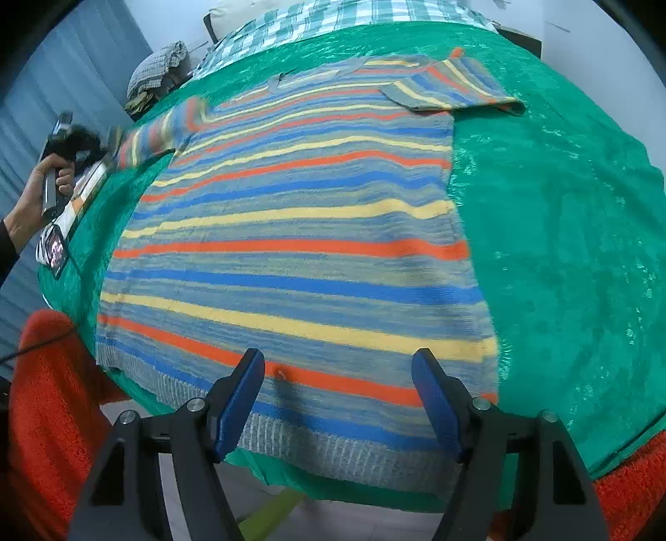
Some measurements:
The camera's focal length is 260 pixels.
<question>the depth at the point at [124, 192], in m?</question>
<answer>Approx. 0.318 m</answer>
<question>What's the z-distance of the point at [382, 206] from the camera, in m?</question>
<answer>Approx. 0.148 m</answer>
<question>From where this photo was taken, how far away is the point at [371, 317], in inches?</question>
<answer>Approx. 5.1 in</answer>
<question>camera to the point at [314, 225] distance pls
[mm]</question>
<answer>Approx. 159 mm</answer>
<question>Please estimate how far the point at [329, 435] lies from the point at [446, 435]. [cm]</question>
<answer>Approx. 6.3 cm</answer>
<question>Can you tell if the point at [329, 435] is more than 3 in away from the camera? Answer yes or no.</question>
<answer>Yes</answer>
